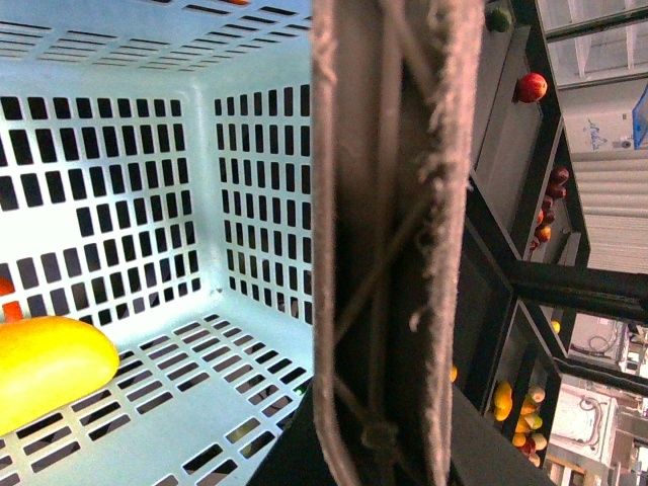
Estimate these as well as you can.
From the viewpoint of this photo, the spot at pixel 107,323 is 31.9 cm away.
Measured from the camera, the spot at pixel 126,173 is 30.3 cm away.
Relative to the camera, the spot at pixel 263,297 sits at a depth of 34.7 cm.
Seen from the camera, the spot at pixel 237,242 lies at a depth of 35.9 cm.
